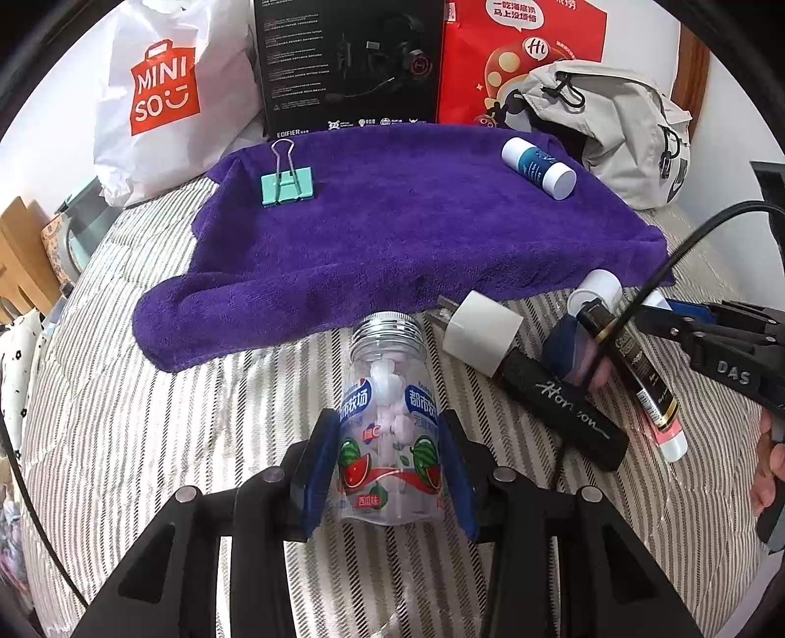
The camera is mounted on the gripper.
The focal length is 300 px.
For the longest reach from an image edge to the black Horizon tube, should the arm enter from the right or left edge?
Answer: left
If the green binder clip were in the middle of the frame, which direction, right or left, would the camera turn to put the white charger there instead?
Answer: right
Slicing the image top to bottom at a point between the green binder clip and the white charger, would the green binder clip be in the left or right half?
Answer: left
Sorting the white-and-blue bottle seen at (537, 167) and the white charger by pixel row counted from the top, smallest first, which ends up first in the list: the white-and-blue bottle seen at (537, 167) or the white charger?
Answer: the white-and-blue bottle
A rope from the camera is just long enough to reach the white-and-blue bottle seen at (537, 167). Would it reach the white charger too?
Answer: yes
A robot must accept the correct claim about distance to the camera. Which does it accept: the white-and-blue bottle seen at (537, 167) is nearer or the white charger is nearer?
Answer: the white charger is nearer
